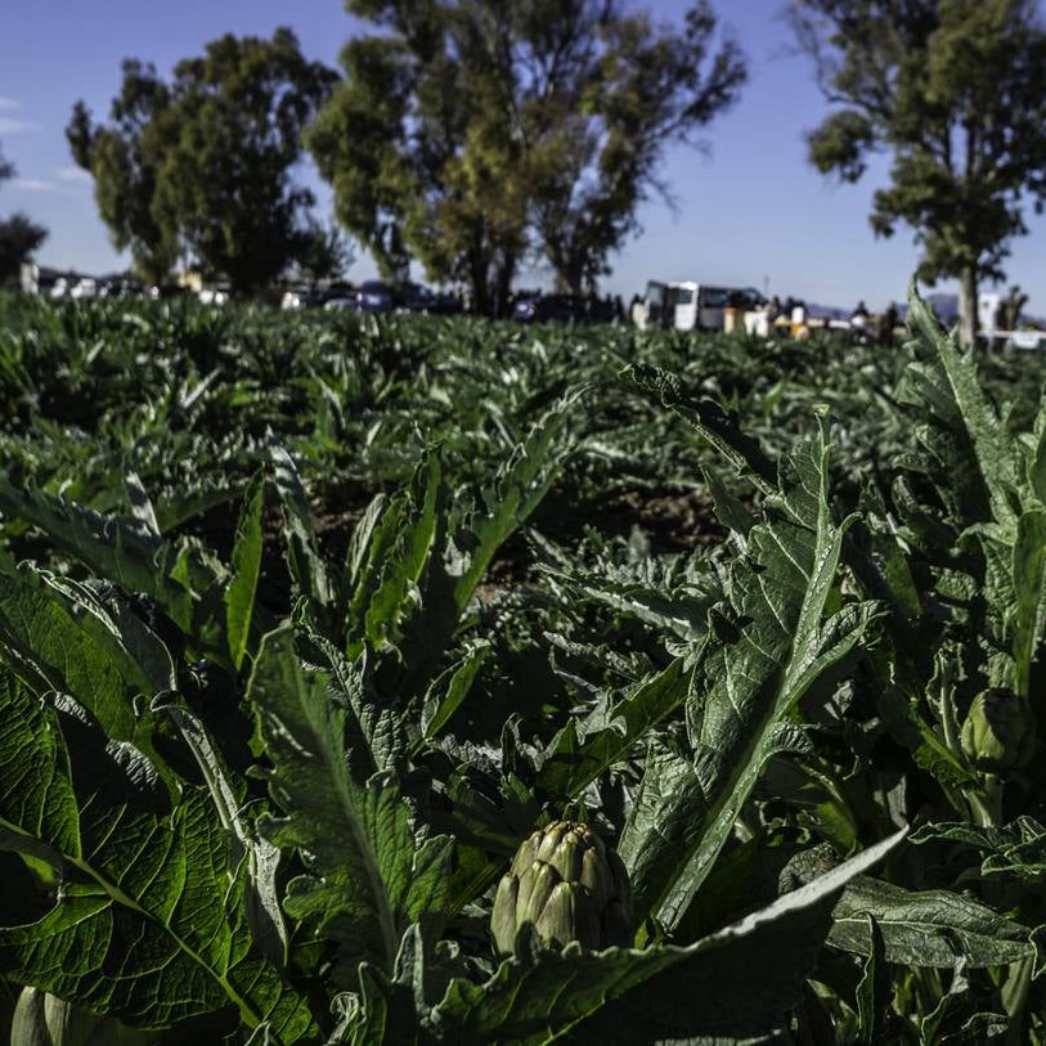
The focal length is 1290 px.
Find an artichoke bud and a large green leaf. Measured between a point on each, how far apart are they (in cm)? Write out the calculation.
Artichoke bud: pixel (562, 892), depth ≈ 83.0 cm
Large green leaf: pixel (743, 688), depth ≈ 85.7 cm
Offset in the image plane ≈ 17.4 cm
Depth offset = 85.7 - 83.0 = 2.7 cm
Distance = √(offset in the image plane² + depth offset²) = √(17.4² + 2.7²) = 17.6 cm
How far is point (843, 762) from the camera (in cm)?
91.3
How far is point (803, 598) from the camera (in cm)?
86.7
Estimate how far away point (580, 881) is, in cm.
83.2
